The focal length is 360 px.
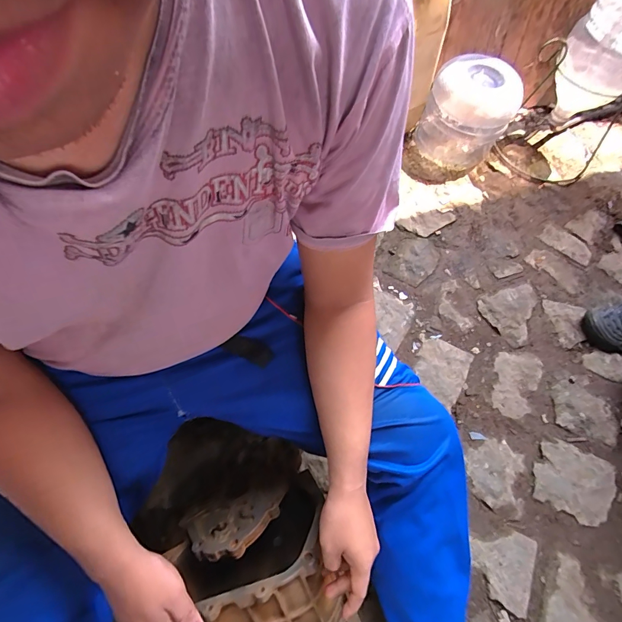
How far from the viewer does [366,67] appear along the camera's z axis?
0.238 metres

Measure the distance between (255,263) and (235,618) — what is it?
0.489m

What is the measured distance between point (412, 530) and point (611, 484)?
0.618 m

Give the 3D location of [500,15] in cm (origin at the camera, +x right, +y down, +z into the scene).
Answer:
(57.5, -89.9, 108.7)

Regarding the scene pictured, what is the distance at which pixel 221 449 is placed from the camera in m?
0.778

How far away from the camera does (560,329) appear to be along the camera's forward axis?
0.991 meters

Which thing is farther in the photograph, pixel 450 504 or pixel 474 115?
pixel 474 115

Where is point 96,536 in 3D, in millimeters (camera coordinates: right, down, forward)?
(-246, 259, 411)

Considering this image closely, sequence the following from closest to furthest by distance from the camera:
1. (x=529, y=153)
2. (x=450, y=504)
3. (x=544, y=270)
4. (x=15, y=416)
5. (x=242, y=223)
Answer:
(x=242, y=223) → (x=15, y=416) → (x=450, y=504) → (x=544, y=270) → (x=529, y=153)

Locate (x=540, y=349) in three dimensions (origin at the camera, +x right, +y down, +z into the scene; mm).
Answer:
(619, 105, 965)

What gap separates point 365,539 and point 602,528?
680 millimetres

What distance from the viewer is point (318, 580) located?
1.712 ft

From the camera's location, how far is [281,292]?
1.679 ft

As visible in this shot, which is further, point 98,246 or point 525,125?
point 525,125

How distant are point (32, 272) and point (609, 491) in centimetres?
113.4

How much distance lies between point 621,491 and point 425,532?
0.616 m

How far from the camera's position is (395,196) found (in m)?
0.383

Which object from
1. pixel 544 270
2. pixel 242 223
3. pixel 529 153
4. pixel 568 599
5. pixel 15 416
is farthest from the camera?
pixel 529 153

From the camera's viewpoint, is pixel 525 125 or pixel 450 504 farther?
pixel 525 125

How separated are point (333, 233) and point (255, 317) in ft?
0.628

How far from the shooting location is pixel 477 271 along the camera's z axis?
1056 mm

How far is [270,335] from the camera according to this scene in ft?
1.636

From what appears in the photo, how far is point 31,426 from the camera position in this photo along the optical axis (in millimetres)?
393
